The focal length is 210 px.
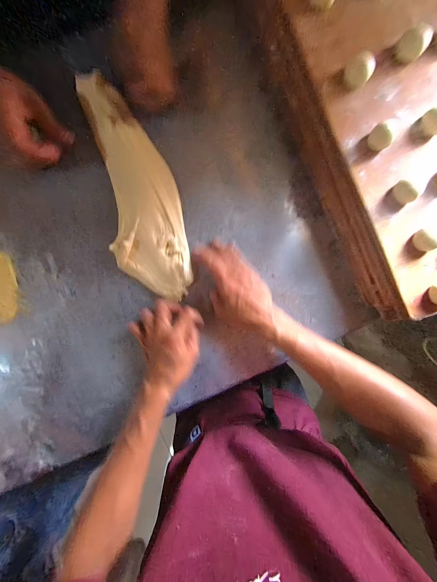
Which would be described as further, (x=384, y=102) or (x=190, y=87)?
(x=190, y=87)

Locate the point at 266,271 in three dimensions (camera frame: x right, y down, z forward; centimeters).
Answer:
(8.3, -3.4, 35.4)

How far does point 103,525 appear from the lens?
0.240 metres

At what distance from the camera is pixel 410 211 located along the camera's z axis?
0.291 m

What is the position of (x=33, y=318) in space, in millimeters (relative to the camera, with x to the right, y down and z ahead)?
(-298, 44, 333)

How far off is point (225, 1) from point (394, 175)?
34.5cm

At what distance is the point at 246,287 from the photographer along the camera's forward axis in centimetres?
30.5

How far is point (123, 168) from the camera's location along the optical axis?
1.067ft

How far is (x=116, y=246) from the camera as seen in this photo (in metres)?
0.317

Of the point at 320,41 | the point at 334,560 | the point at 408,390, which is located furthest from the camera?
the point at 320,41

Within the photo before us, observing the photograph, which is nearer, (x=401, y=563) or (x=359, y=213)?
(x=401, y=563)

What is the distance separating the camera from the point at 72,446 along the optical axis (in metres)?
0.331

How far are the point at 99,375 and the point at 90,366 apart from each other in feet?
0.068

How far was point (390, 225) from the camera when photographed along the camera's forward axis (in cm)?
29.3

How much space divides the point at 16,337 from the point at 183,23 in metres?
0.541

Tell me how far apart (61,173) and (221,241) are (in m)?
0.268

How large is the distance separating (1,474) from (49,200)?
43.4cm

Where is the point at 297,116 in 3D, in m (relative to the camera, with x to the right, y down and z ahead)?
(0.125, -0.274, 0.324)

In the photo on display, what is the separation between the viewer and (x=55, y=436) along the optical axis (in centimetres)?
32.7

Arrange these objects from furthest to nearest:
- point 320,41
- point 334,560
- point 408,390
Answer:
point 320,41, point 408,390, point 334,560

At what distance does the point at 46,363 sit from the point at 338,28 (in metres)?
0.653

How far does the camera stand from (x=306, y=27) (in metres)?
0.286

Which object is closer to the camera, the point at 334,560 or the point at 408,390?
the point at 334,560
